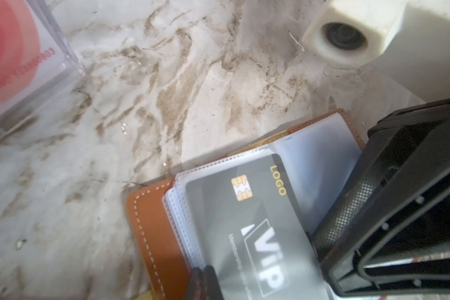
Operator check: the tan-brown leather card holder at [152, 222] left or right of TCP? left
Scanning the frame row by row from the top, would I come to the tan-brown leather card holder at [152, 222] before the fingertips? yes
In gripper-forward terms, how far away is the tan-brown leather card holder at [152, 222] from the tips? 0.7in
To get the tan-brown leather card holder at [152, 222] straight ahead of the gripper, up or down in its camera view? up
